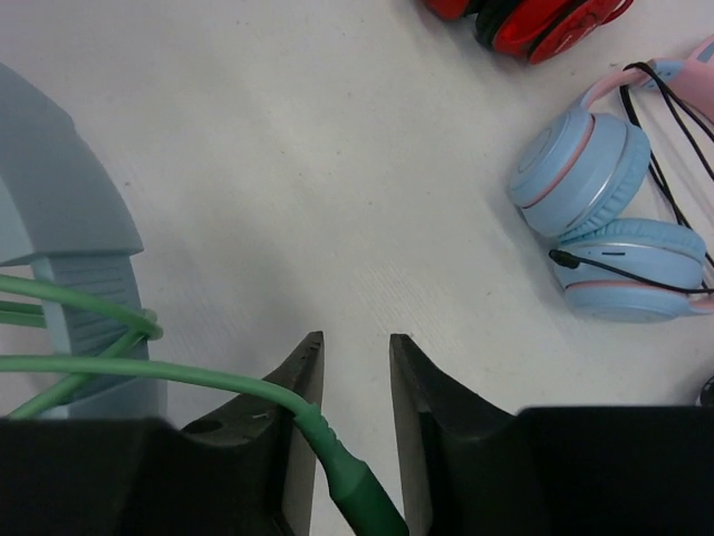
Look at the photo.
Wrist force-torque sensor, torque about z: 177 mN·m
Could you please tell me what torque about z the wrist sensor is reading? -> 177 mN·m
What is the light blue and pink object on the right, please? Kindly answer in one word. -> Headphones
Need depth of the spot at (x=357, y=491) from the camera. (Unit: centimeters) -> The spot at (x=357, y=491) is at a depth of 9.6 cm.
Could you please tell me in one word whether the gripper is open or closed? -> Open
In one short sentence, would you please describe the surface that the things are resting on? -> They are resting on a plain, off-white flat surface.
